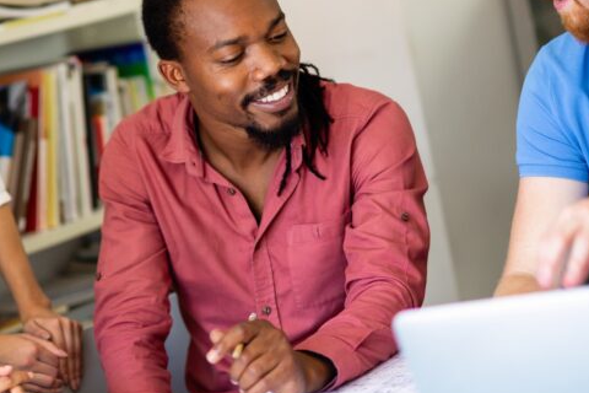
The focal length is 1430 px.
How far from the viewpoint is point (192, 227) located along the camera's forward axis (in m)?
2.21

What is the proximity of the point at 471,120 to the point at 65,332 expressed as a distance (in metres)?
1.47

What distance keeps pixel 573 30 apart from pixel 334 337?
0.51 m

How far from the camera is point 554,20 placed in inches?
137

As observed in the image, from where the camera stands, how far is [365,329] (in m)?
1.91

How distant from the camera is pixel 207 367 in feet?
7.34

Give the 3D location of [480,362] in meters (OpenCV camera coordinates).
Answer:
(0.15, 0.13, 1.16)

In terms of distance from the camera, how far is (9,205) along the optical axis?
276cm

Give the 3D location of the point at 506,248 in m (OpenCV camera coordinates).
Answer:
(0.51, 0.12, 3.46)

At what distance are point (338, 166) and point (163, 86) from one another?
1293 millimetres

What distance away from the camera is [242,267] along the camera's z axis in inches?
86.0

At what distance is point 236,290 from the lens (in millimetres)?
2199

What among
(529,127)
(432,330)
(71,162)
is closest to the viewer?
(432,330)

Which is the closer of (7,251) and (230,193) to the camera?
(230,193)

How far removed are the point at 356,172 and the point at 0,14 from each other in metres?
1.18

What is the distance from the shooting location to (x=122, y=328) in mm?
2128

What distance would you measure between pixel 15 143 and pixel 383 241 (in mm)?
1288

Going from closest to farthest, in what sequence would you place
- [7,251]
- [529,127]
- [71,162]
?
1. [529,127]
2. [7,251]
3. [71,162]

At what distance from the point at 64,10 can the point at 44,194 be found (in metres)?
0.41

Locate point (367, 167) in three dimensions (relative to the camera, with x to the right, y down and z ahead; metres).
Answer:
(0.11, -0.04, 2.14)

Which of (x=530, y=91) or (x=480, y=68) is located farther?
(x=480, y=68)

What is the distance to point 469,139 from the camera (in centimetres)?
338

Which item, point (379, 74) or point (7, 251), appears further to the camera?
point (379, 74)
